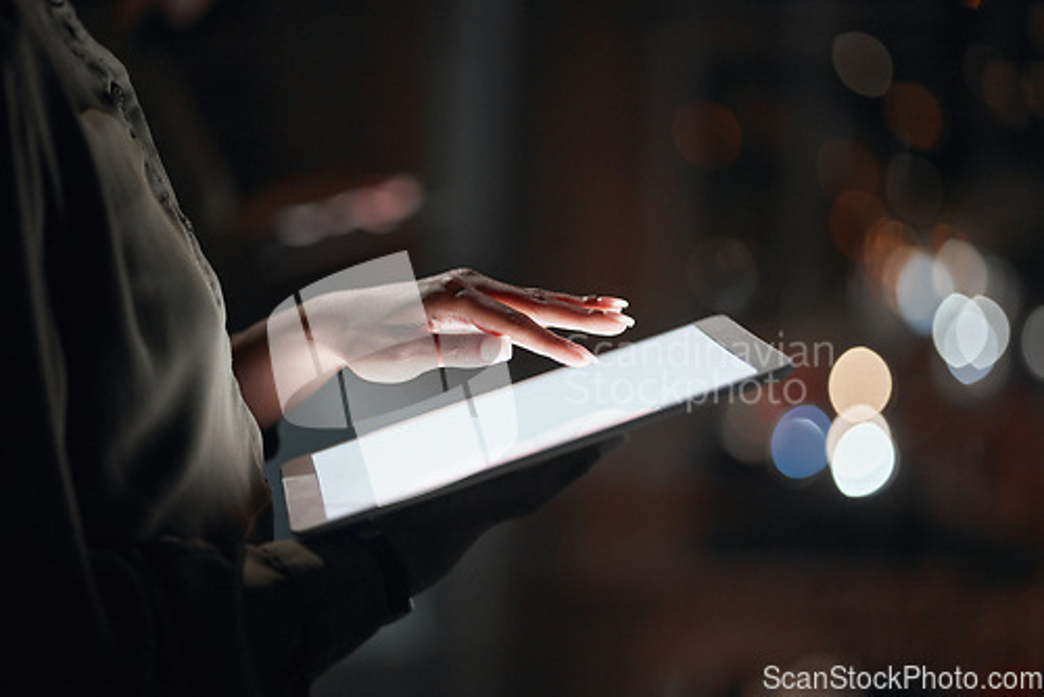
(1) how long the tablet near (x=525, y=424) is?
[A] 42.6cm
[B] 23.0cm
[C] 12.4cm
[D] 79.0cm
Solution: B
